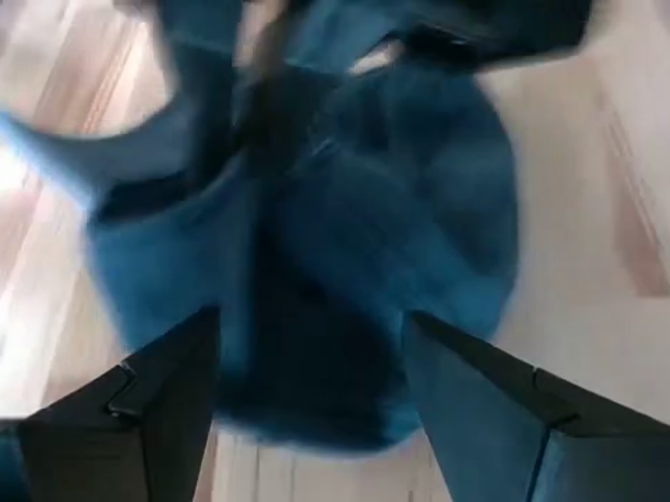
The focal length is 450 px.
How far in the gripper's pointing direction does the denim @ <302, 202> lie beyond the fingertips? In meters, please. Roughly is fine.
0.10 m

